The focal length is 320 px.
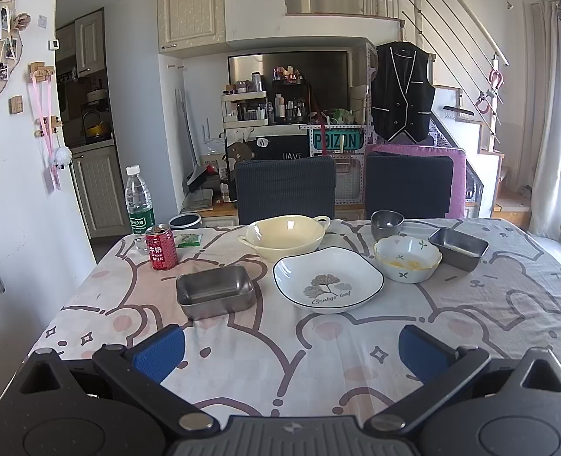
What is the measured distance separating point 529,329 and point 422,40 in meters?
2.227

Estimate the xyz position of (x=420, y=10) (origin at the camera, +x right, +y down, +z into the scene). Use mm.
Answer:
(990, -1613, 1808)

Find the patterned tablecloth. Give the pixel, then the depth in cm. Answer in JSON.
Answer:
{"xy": [336, 361], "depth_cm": 45.2}

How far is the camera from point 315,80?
8.212 feet

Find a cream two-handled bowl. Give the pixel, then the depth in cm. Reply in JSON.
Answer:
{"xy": [282, 237], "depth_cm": 79.7}

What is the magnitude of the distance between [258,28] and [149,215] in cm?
175.6

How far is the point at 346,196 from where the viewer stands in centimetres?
245.2

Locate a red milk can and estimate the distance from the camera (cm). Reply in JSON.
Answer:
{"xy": [161, 248], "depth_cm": 70.4}

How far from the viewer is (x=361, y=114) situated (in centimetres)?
225.0

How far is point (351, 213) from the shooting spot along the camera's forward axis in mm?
2494

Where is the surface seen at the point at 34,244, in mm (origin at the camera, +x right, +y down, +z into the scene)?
(-931, 41, 967)

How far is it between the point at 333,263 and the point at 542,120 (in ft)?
10.187

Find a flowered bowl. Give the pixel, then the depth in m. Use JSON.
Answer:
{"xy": [408, 259], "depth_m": 0.697}

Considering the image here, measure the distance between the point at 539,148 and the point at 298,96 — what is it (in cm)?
238.7

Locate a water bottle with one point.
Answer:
(140, 204)

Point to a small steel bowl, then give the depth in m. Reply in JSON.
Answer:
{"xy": [387, 224], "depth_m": 0.847}

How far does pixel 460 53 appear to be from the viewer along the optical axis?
6.326 feet

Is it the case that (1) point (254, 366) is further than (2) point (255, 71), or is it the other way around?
(2) point (255, 71)

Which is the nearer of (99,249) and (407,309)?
(407,309)

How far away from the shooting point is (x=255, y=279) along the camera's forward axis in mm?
671

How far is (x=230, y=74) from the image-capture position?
97.81 inches

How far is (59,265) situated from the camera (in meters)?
1.113

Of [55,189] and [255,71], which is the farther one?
[255,71]
